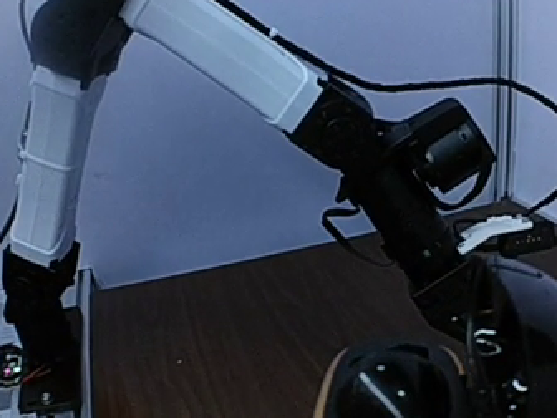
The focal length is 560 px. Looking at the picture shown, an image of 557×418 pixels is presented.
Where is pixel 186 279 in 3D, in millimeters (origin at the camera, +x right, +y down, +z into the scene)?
(-129, 98, 778)

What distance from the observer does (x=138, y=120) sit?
0.764 metres

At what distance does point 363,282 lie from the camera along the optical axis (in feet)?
2.383

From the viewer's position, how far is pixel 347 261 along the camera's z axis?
78.3 centimetres

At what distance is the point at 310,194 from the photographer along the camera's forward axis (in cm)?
87.9

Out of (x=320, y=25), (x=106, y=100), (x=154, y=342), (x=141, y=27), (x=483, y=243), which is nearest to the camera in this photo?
(x=141, y=27)

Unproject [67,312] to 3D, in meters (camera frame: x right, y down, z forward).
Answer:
(-0.278, 0.136, 0.696)

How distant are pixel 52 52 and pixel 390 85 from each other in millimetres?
531

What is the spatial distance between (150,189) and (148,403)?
0.345m

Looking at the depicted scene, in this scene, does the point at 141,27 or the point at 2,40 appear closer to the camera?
the point at 141,27

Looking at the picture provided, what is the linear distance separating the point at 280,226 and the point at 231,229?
79 mm

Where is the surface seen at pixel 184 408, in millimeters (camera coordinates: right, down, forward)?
(-97, 196, 531)

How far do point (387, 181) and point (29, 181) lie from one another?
33.0 cm

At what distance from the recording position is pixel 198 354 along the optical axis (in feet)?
2.019

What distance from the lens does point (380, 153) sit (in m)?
0.451

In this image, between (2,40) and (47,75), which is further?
(2,40)

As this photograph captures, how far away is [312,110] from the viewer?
446 mm

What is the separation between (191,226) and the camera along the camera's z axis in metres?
0.840

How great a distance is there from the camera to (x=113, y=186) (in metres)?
0.785

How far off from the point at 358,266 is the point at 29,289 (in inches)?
17.02

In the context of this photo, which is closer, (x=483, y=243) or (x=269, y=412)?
(x=483, y=243)

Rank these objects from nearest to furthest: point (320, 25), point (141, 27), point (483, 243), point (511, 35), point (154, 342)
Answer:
point (141, 27)
point (483, 243)
point (154, 342)
point (320, 25)
point (511, 35)

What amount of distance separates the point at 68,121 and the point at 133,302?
32.7cm
